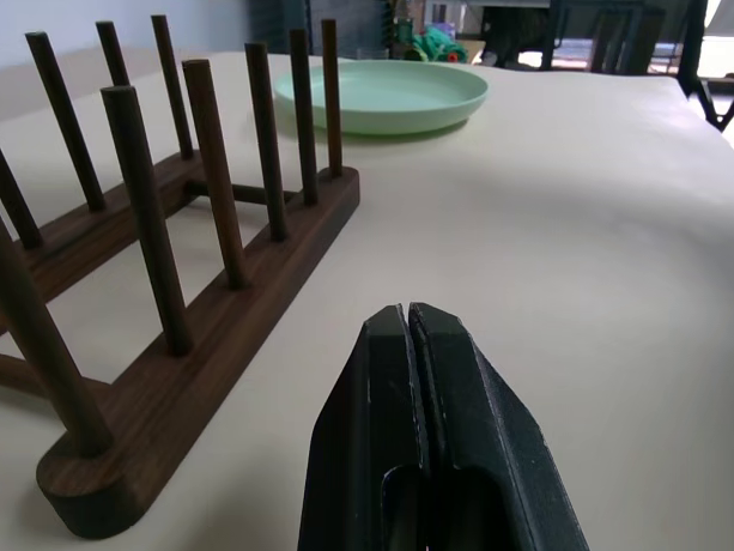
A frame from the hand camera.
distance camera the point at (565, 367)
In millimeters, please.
173 mm.
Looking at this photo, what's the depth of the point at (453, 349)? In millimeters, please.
77 mm.
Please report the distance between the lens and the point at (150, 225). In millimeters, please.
132 mm.
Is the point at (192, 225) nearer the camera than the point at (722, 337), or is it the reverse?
The point at (722, 337).
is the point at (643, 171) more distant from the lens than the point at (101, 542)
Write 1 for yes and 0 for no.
1
